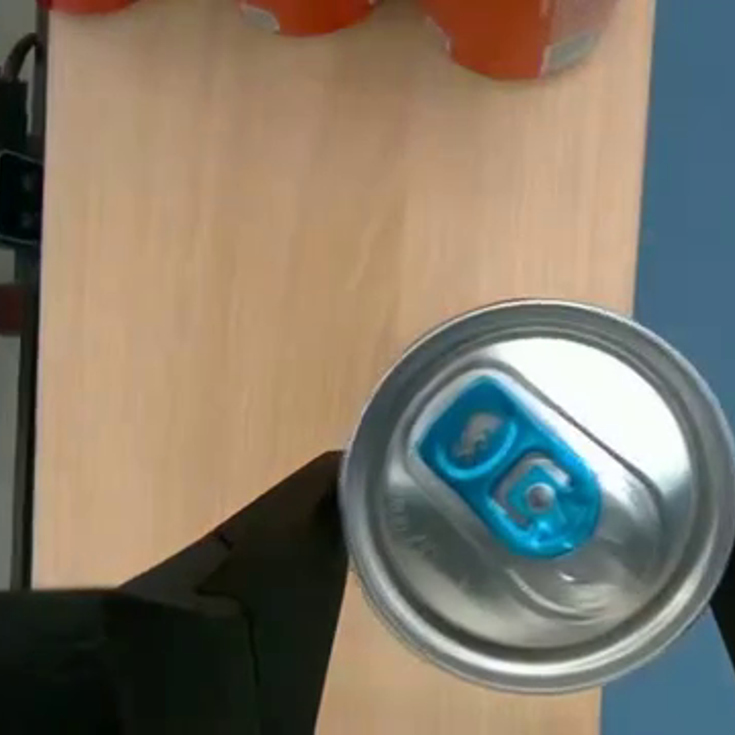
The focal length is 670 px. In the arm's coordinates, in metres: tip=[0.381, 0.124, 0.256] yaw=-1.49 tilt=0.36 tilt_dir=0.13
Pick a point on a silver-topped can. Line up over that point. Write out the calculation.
Silver-topped can: pixel (535, 486)
Going straight down, the gripper lands at: (530, 486)
Gap right in the image ≈ -0.001 m
Gap up in the image ≈ 0.005 m
Image right, in the arm's axes = (cos(yaw), sin(yaw)) = (cos(-1.49), sin(-1.49)) = (0.081, -0.997)
Image up, in the arm's axes = (-sin(yaw), cos(yaw)) = (0.997, 0.081)
Move = gap right * image right + gap up * image up = -0.001 * (0.081, -0.997) + 0.005 * (0.997, 0.081) = (0.005, 0.001) m
Goal = tip + move = (0.381, 0.124) + (0.005, 0.001) = (0.386, 0.125) m
Length of the move = sqrt(0.005^2 + 0.001^2) = 0.005 m
Lined up already (within 0.02 m)? 0.005 < 0.02, so yes
